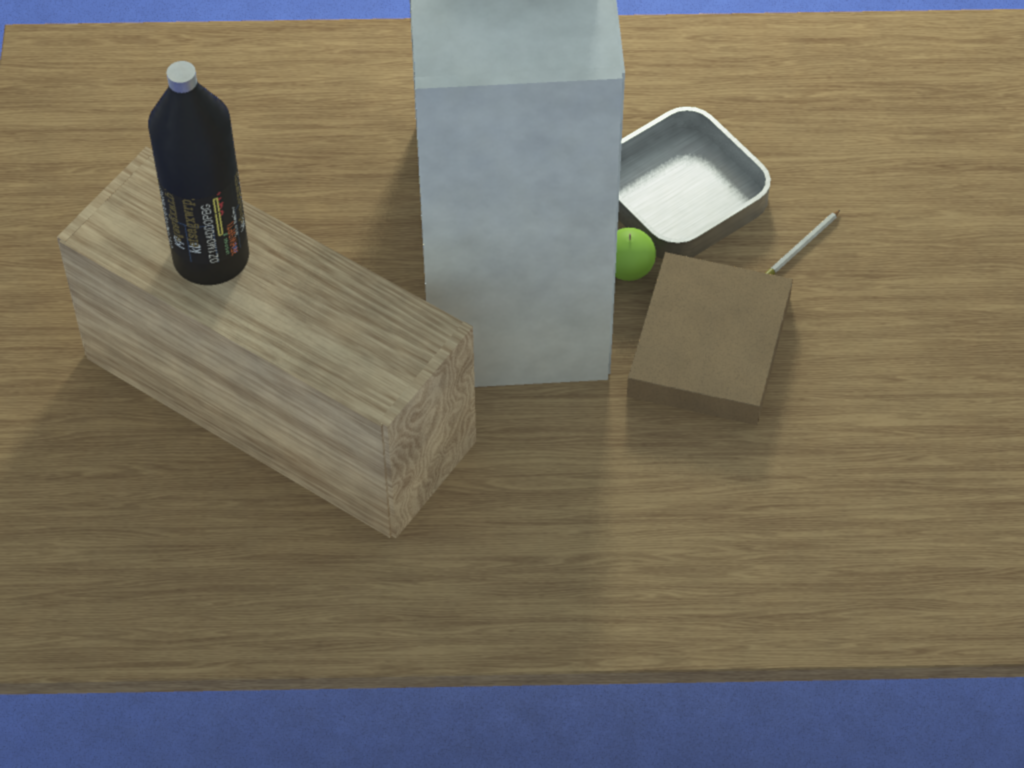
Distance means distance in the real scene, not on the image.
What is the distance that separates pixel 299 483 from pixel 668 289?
1.681ft

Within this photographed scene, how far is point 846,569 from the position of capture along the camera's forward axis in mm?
2950

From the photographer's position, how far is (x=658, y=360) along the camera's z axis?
307.0 cm

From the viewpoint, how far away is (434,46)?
105.65 inches

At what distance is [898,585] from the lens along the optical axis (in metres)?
2.94

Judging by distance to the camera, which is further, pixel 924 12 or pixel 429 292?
pixel 924 12

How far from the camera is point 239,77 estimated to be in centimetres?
338.5

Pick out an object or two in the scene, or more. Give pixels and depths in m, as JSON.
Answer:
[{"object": "tray", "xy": [688, 182], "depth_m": 3.276}]

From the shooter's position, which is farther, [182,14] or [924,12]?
[182,14]

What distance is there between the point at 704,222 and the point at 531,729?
0.78 metres

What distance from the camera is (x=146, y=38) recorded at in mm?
3425

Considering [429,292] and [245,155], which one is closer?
[429,292]

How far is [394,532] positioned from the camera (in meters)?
2.97

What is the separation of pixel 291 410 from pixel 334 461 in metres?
0.08

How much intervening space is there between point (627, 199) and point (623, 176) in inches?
1.50

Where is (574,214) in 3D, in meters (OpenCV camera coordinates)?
(0.069, -0.188, 2.837)

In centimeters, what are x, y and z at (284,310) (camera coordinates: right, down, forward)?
(-25.6, -8.3, 287.6)

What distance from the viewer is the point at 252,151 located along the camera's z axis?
3312mm
